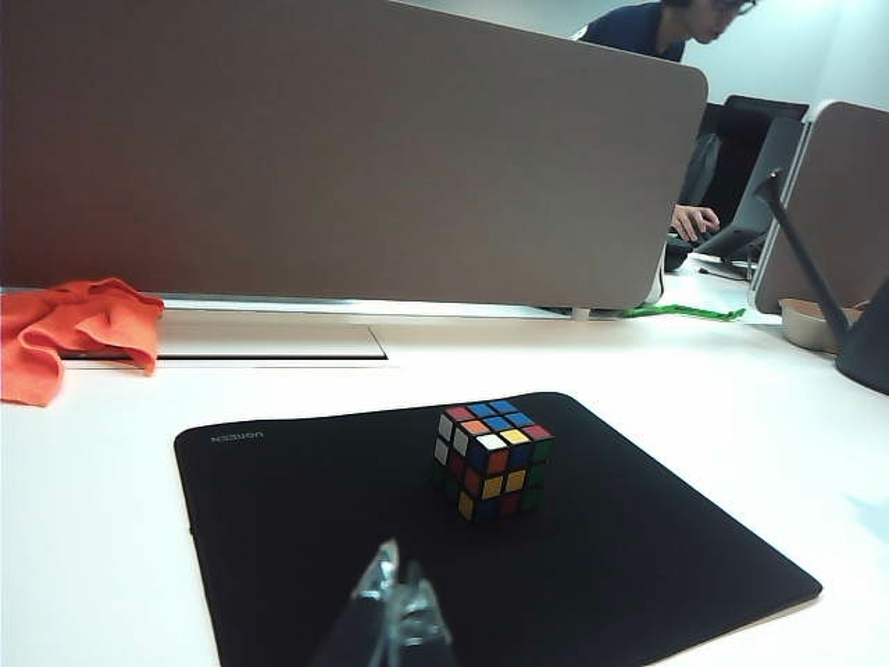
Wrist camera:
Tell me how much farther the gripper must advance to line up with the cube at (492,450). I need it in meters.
0.252 meters or so.
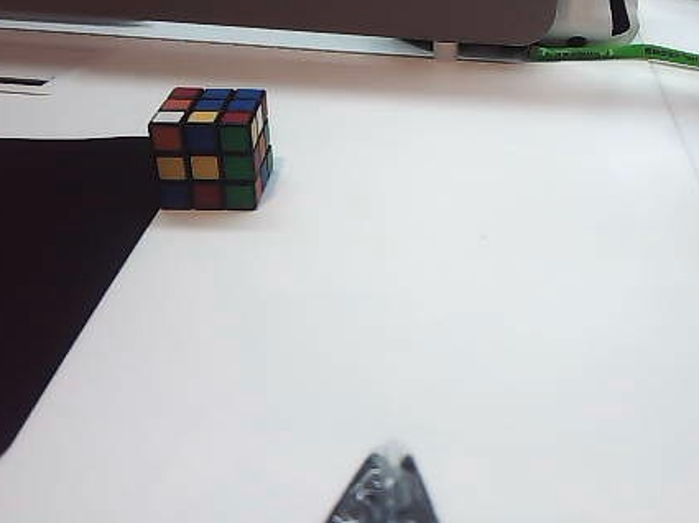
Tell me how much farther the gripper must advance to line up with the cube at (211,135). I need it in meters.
0.312 meters or so.
